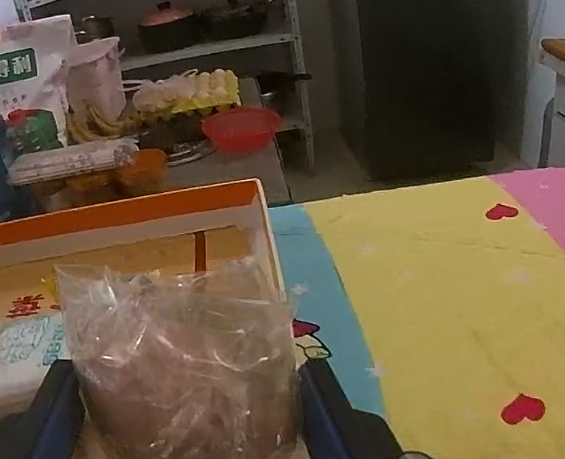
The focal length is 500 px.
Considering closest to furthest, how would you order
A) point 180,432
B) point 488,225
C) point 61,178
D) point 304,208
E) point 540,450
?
point 180,432 < point 540,450 < point 488,225 < point 304,208 < point 61,178

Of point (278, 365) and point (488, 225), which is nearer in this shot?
point (278, 365)

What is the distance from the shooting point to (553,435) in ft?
0.520

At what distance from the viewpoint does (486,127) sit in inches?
73.53

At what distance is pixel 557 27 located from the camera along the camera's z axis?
1485mm

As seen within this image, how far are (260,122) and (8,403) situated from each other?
1.014 meters

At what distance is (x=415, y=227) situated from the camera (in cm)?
28.3

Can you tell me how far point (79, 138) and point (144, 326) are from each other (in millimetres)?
1206

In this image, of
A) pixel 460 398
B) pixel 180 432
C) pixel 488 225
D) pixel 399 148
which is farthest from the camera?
pixel 399 148

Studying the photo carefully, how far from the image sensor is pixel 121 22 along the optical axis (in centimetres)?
187.0

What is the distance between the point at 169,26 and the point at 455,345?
70.33 inches

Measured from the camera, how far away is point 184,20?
1.735m

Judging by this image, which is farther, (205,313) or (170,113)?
(170,113)

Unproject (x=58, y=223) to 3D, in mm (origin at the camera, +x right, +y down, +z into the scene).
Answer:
(-135, -4, 277)

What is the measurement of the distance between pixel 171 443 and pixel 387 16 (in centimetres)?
171.7

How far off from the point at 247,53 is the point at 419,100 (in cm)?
70.5

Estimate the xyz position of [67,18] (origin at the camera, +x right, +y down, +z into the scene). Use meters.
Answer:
(-0.517, -0.540, 1.073)

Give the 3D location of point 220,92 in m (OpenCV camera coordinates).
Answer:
(-0.160, -0.373, 1.298)

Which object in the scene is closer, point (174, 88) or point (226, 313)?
point (226, 313)

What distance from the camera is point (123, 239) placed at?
285 mm

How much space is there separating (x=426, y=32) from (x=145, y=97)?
1.021 meters

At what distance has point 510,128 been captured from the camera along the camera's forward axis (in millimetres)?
1907

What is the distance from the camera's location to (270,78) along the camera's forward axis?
1845 millimetres
